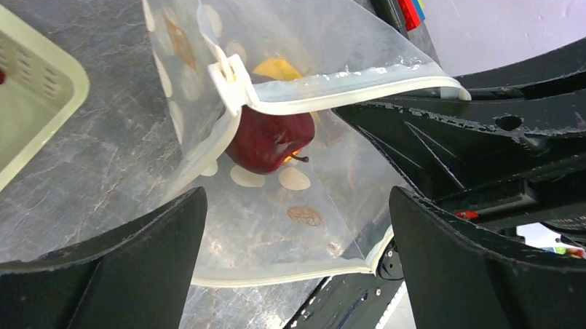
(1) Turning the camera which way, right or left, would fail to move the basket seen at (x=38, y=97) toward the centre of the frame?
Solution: Right
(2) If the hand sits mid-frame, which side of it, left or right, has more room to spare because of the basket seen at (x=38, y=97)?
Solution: Right
